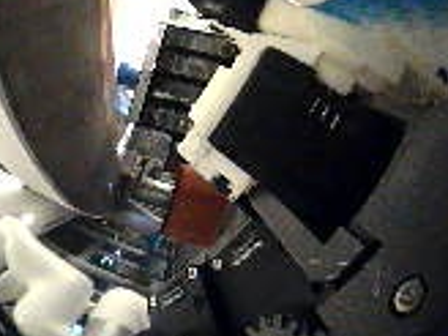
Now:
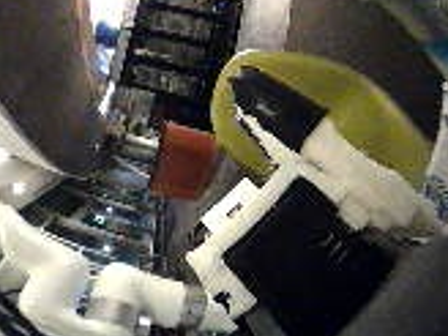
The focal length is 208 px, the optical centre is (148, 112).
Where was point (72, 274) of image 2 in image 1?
[73, 293]
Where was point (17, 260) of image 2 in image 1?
[19, 272]
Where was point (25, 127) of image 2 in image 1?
[42, 156]
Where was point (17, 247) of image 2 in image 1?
[21, 255]
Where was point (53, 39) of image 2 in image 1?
[77, 76]
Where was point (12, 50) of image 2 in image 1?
[37, 82]
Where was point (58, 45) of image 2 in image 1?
[81, 82]
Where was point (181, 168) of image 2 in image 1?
[196, 211]
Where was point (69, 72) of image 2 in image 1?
[89, 108]
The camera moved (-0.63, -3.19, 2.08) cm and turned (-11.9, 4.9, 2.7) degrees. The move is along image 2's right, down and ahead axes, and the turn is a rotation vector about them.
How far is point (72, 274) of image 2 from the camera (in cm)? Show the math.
In image 1: (73, 293)
Lens distortion: too large to triangulate
Depth by eye ≈ 27.9 cm
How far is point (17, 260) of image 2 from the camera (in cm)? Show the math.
In image 1: (19, 272)
Lens distortion: too large to triangulate
Depth by eye ≈ 27.5 cm
